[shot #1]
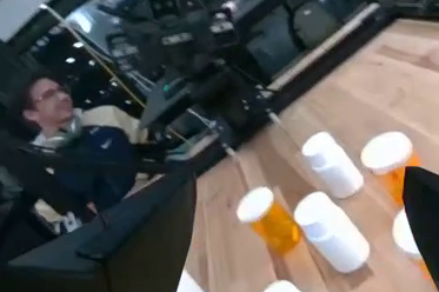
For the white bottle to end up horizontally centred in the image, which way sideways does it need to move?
Left
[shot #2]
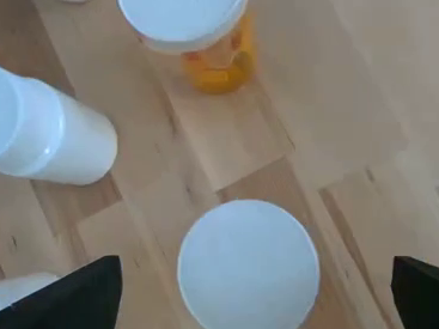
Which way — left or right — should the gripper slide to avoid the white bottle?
Right
